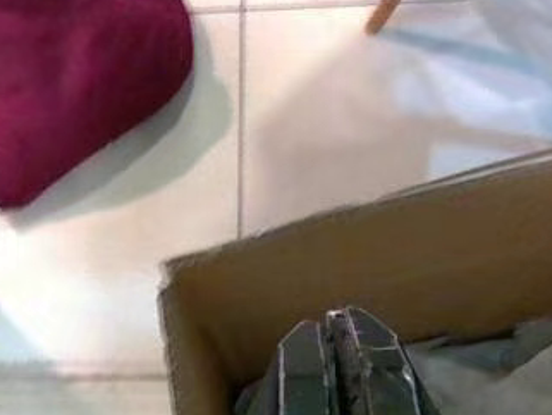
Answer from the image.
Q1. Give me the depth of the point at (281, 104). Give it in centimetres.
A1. 95.6

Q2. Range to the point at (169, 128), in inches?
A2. 37.4

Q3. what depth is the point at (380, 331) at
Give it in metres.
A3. 0.092

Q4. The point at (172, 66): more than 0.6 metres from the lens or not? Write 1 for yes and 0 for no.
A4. 1

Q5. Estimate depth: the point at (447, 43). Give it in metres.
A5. 0.989

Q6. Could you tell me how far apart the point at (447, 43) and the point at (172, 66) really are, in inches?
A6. 14.9

